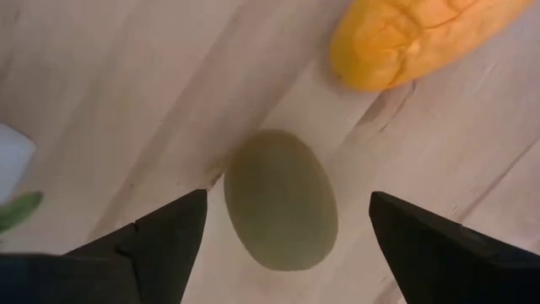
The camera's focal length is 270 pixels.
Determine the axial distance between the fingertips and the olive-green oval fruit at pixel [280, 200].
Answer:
0.013 metres
